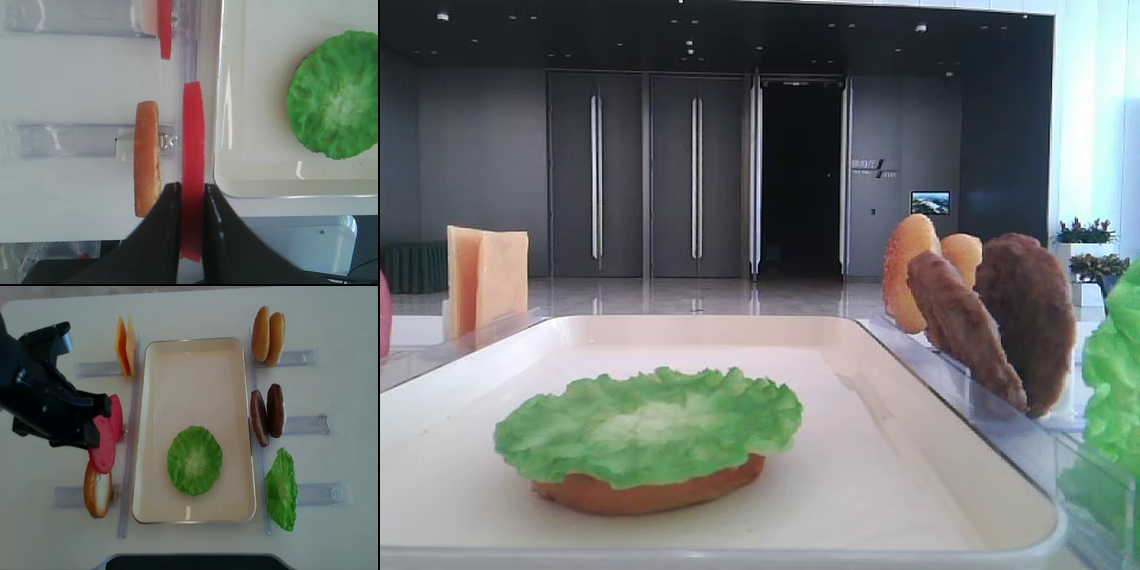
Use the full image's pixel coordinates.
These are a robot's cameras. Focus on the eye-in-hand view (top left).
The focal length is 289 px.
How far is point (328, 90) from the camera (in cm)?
27.9
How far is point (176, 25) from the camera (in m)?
0.267
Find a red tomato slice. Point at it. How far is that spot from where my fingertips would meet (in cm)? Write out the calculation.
Where the fingertips would meet: at (192, 195), depth ≈ 12.1 cm
Red tomato slice: at (193, 148), depth ≈ 10.1 cm
Forward = object depth - fingertip depth = 10.1 - 12.1 = -2.0 cm
Right of the fingertips ≈ 0.0 cm
Down from the fingertips ≈ -2.1 cm
Total distance = sqrt(forward^2 + right^2 + down^2) = sqrt((-2.0)^2 + 0.0^2 + (-2.1)^2) = 2.9 cm
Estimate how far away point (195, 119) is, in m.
0.103
